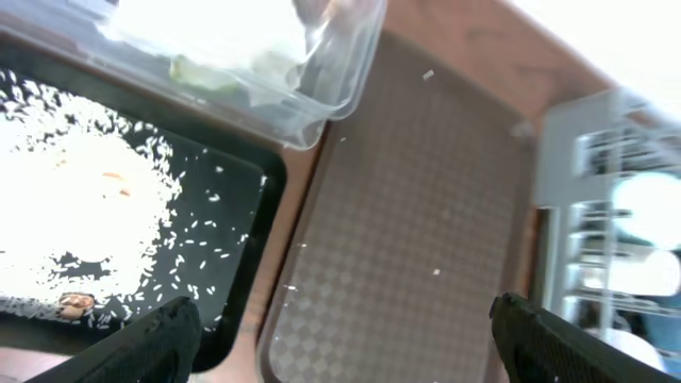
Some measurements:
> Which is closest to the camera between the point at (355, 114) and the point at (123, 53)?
point at (123, 53)
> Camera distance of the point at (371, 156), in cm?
38.6
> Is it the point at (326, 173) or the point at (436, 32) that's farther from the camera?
point at (436, 32)
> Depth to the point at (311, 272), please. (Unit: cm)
33.9
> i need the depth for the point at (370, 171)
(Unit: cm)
38.3
